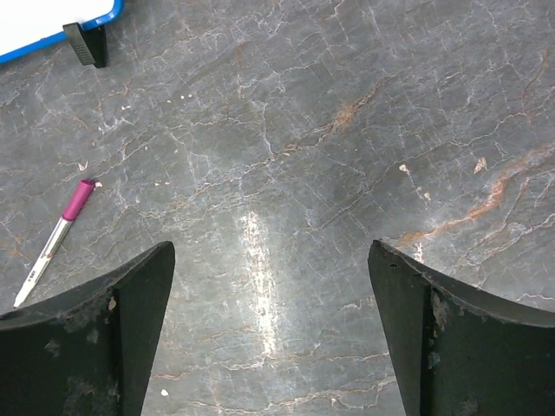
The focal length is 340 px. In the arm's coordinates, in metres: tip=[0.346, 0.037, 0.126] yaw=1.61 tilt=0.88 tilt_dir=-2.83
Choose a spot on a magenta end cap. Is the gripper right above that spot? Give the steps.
Magenta end cap: at (85, 186)
Going straight down, the gripper lands at: (317, 225)
Error right in the picture ≈ -0.212 m
Error up in the picture ≈ 0.031 m
Picture right, in the arm's axes = (cos(yaw), sin(yaw)) = (cos(1.61), sin(1.61)) = (-0.039, 0.999)
Picture up, in the arm's axes = (-sin(yaw), cos(yaw)) = (-0.999, -0.039)
Move = error right × picture right + error up × picture up = -0.212 × (-0.039, 0.999) + 0.031 × (-0.999, -0.039) = (-0.023, -0.213) m
Goal = tip + move = (0.346, 0.037) + (-0.023, -0.213) = (0.323, -0.176) m
Distance to move = √((-0.023)² + (-0.213)²) = 0.214 m
Lined up (within 0.02 m)? 0.214 ≥ 0.02, so no
